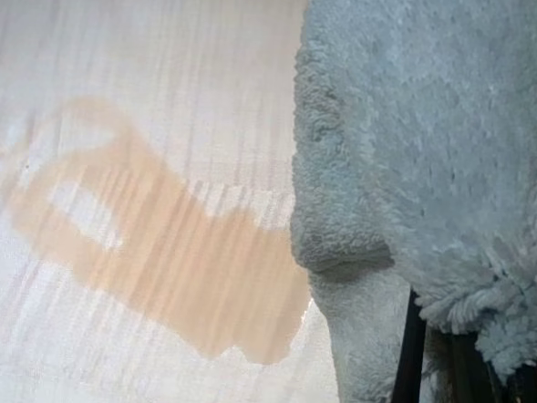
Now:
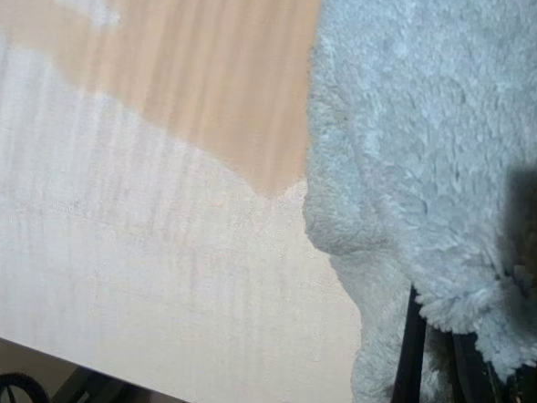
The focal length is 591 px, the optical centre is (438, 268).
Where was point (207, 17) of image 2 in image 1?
[181, 242]
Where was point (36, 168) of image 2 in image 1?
[40, 343]
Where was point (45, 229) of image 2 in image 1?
[36, 389]
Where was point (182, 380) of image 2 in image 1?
out of view
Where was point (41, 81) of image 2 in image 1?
[58, 283]
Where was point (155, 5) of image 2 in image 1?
[148, 235]
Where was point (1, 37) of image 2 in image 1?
[37, 256]
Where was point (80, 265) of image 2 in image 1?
out of view
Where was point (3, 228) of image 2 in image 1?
[2, 389]
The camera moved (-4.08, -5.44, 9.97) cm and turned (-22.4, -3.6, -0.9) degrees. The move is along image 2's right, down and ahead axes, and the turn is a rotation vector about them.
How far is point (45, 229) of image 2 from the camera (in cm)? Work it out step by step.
In image 1: (36, 389)
Lens distortion: small
With the camera's turn undone = (36, 389) rotated by (22.4, 3.6, 0.9) degrees = (88, 149)
Shift in y = 149 - 229 = -80 px
Pixels from centre = 149 - 268 = -119 px
Depth = (focal length × move down - pixels from centre × move ahead) / shift = (591 × (-5.44) - (-119) × 9.97) / (-80) = (-3215.04 - (-1186.43)) / (-80) = -2028.61 / (-80) = 25.4 cm
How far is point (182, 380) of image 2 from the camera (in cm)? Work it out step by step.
In image 1: out of view, so can't triangulate
Estimated depth ≈ 25.7 cm
